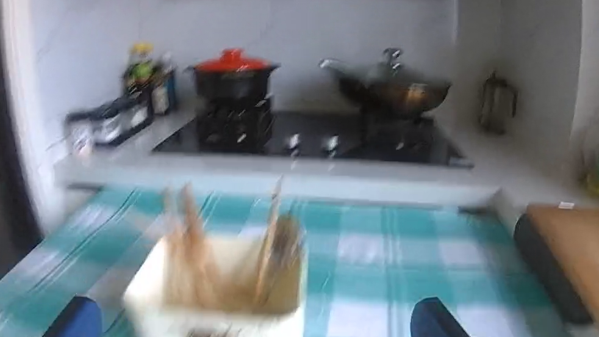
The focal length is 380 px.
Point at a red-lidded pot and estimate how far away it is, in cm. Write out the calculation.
Pixel: (229, 78)
Endpoints: (194, 74), (269, 75)
Span in the image = √((269 - 194)² + (75 - 74)²) = 75 px
Physical span ≈ 19.9 cm
Depth = focal length · physical span / span in the image = 380 · 19.9 / 75 = 100.8 cm
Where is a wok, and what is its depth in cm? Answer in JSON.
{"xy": [391, 89], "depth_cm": 79.7}
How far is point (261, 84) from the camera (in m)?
0.97
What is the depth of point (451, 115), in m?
1.14
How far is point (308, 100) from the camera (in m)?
1.24
